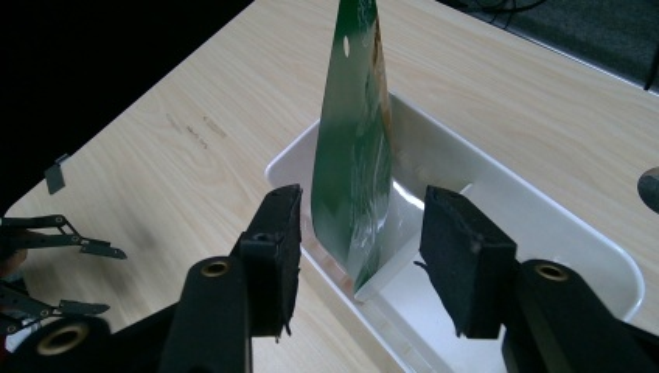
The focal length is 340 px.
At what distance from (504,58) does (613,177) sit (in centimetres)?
16.4

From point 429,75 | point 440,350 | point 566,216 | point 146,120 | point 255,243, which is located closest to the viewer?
point 255,243

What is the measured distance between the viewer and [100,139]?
1.533ft

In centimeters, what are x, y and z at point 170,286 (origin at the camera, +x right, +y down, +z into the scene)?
(-16.6, 10.5, 35.1)

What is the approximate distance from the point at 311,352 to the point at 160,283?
0.586 ft

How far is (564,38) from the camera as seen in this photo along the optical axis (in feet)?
3.485

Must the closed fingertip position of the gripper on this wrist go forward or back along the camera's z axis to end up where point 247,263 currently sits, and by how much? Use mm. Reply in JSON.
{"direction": "back", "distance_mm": 41}

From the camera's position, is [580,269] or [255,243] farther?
[580,269]

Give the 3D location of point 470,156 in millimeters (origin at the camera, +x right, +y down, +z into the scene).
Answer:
(104, -22, 249)

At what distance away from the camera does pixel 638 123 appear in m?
0.311

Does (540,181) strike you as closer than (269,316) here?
No

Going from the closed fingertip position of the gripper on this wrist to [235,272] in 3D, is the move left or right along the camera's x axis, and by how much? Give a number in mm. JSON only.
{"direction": "left", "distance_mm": 27}

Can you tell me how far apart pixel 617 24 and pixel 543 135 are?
108.7cm

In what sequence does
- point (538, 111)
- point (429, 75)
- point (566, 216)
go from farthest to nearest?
point (429, 75) > point (538, 111) > point (566, 216)

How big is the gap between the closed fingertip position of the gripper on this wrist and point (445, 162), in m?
0.192

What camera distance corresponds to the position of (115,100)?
857 mm

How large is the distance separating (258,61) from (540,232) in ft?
1.262

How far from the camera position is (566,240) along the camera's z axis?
22.4cm

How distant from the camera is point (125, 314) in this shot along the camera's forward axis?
0.351m

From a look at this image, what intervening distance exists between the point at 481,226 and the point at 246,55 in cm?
46.1

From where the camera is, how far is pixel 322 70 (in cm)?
42.5

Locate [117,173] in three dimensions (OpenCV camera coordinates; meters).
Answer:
(-0.274, -0.017, 0.434)

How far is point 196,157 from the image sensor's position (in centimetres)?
41.3

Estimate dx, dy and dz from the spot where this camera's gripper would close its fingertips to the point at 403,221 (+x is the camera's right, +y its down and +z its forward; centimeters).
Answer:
(6.2, 2.7, 21.1)

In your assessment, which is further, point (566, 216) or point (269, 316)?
point (566, 216)

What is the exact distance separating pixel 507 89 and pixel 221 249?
34.6 centimetres

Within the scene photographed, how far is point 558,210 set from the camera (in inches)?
8.30
